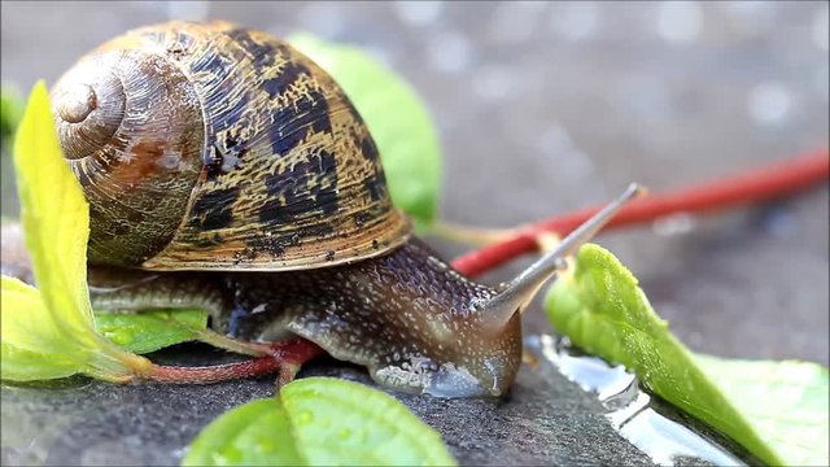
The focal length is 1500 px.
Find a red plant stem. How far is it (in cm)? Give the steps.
Pixel: (245, 369)
Endpoints: (144, 378), (322, 352)
Apparent span = sqrt((322 - 144)**2 + (378 - 352)**2) = 180 px
Real span ~ 1.5 cm
Depth = focal length * real span / apparent span = 1500 * 1.5 / 180 = 12.5 cm
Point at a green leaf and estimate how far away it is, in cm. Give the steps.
Pixel: (387, 123)
Endpoints: (304, 33), (436, 212)
Apparent span = sqrt((436 - 304)**2 + (212 - 33)**2) = 222 px
Real span ~ 2.4 cm
Depth = focal length * real span / apparent span = 1500 * 2.4 / 222 = 16.2 cm
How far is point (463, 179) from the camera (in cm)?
19.8
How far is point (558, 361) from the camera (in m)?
0.142
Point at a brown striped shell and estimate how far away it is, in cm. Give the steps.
Pixel: (221, 155)
Endpoints: (52, 97), (407, 222)
Apparent span = sqrt((407 - 52)**2 + (222 - 97)**2) = 376 px
Real span ~ 3.2 cm
Depth = focal length * real span / apparent span = 1500 * 3.2 / 376 = 12.8 cm
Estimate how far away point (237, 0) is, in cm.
22.7
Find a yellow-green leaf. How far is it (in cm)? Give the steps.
Pixel: (53, 217)
Endpoints: (35, 84), (79, 336)
Apparent span = sqrt((79 - 35)**2 + (336 - 84)**2) = 256 px
Real span ~ 1.8 cm
Depth = focal length * real span / apparent span = 1500 * 1.8 / 256 = 10.5 cm
